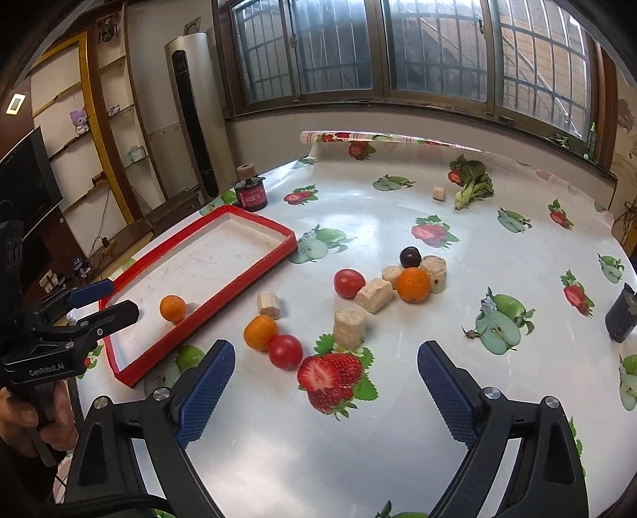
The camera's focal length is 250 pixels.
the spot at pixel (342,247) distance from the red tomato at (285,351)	18.2cm
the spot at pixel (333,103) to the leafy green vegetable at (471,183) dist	119.1cm
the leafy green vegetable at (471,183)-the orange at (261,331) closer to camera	the orange
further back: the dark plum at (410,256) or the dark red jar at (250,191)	the dark red jar
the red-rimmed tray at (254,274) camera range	29.5cm
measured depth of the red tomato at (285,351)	20.5cm
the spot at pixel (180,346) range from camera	24.2cm
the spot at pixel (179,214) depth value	133.0cm
